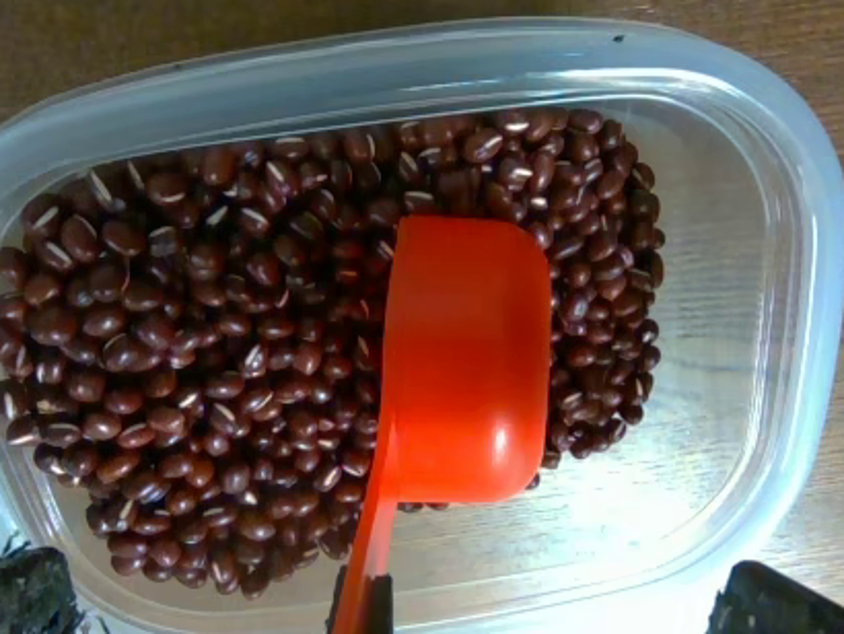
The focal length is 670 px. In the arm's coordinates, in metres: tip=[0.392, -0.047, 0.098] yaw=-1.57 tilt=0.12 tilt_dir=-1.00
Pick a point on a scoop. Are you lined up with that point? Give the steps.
Scoop: at (466, 338)
Where the gripper would land: (382, 431)
Error right in the image ≈ 0.014 m
Error up in the image ≈ 0.025 m
Image right, in the arm's axes = (cos(yaw), sin(yaw)) = (cos(-1.57), sin(-1.57)) = (0.001, -1.000)
Image up, in the arm's axes = (-sin(yaw), cos(yaw)) = (1.000, 0.001)
Move = error right * image right + error up * image up = 0.014 * (0.001, -1.000) + 0.025 * (1.000, 0.001) = (0.025, -0.014) m
Target = tip + move = (0.392, -0.047) + (0.025, -0.014) = (0.417, -0.061) m
Length of the move = sqrt(0.025^2 + (-0.014)^2) = 0.029 m
Lined up (within 0.02 m)? 0.029 >= 0.02, so no
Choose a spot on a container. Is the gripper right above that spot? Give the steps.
Container: at (626, 538)
Where the gripper would land: (382, 431)
Error right in the image ≈ 0.087 m
Error up in the image ≈ -0.078 m
Image right, in the arm's axes = (cos(yaw), sin(yaw)) = (cos(-1.57), sin(-1.57)) = (0.001, -1.000)
Image up, in the arm's axes = (-sin(yaw), cos(yaw)) = (1.000, 0.001)
Move = error right * image right + error up * image up = 0.087 * (0.001, -1.000) + (-0.078) * (1.000, 0.001) = (-0.078, -0.087) m
Target = tip + move = (0.392, -0.047) + (-0.078, -0.087) = (0.314, -0.134) m
Length of the move = sqrt((-0.078)^2 + (-0.087)^2) = 0.117 m
Lined up (within 0.02 m)? 0.117 >= 0.02, so no
